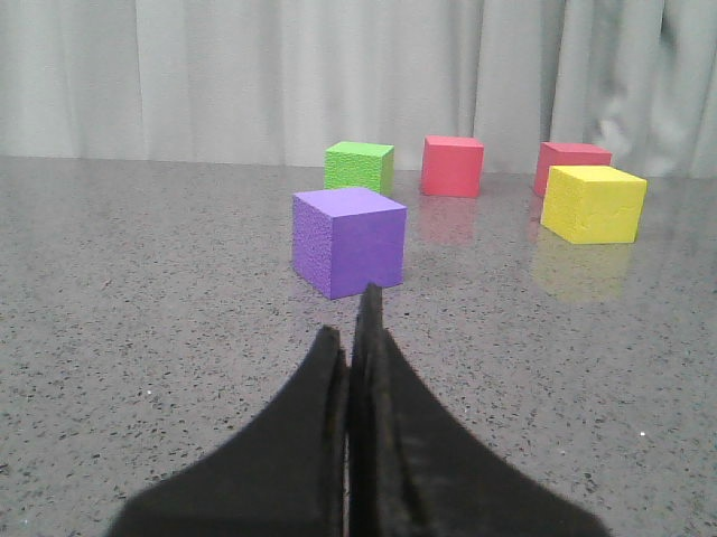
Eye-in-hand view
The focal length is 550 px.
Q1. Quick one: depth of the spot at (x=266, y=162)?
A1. ~75.1 cm.

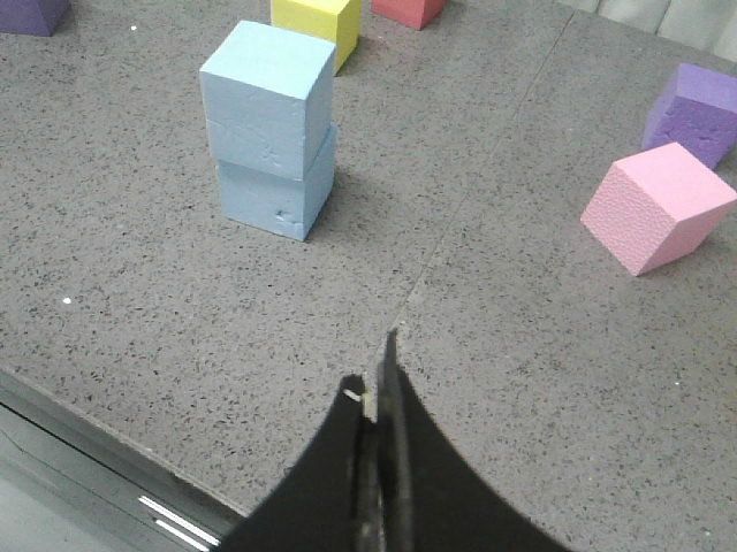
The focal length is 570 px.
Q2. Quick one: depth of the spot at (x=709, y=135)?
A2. ~46.7 cm.

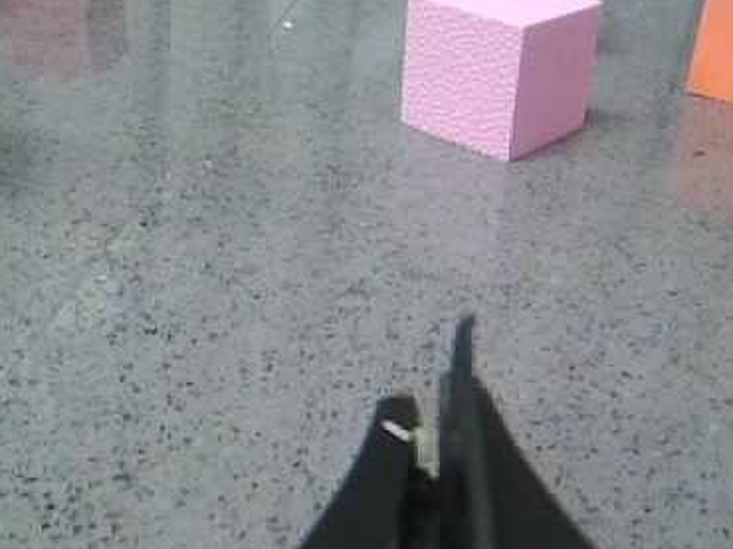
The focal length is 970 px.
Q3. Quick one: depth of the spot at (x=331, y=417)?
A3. ~25.7 cm.

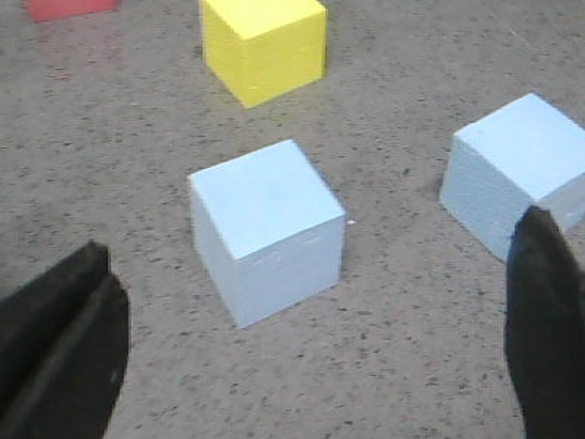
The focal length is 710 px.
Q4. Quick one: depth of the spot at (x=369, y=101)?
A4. ~48.5 cm.

